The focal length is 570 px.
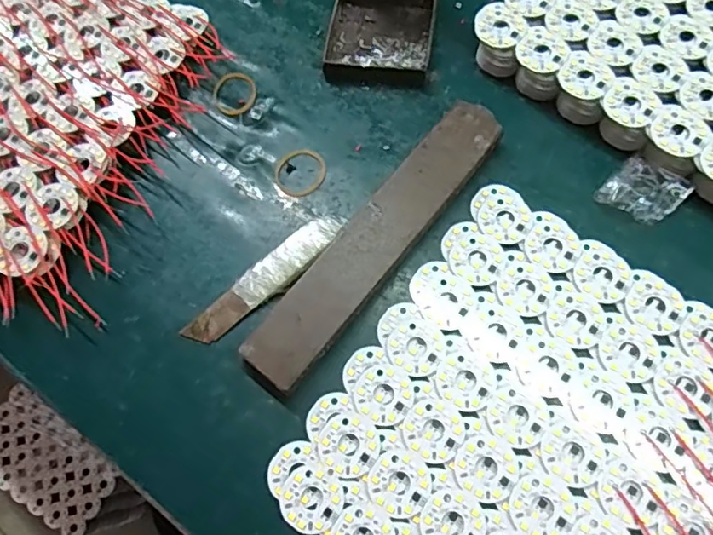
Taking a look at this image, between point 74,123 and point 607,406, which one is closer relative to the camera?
point 607,406

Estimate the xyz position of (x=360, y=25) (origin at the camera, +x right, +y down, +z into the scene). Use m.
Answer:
(0.003, -0.166, 0.390)

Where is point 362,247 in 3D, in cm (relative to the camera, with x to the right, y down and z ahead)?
(0.3, -1.1, 31.7)

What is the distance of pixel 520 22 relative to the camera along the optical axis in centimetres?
35.6

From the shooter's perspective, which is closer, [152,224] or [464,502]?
[464,502]

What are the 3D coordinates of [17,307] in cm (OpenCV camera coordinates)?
(-18.9, 2.2, 32.0)

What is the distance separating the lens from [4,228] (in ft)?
1.091

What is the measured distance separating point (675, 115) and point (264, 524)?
315mm

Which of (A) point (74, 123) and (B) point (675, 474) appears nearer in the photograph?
(B) point (675, 474)

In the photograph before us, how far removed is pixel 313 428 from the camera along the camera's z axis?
0.298 m

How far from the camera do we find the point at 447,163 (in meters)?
0.334

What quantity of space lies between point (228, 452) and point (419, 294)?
13.2cm

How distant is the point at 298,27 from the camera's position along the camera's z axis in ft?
1.314

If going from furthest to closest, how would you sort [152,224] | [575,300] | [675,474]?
[152,224], [575,300], [675,474]

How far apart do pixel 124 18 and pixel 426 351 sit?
0.999 feet

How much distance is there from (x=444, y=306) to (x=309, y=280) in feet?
0.248

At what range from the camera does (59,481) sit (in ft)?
2.480

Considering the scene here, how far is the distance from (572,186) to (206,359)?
23.5cm

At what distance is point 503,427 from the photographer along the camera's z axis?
292 millimetres

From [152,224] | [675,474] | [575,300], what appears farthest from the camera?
[152,224]

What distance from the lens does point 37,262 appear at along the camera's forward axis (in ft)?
1.062

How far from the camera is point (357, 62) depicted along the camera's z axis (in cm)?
37.6

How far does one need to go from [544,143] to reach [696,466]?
195 millimetres
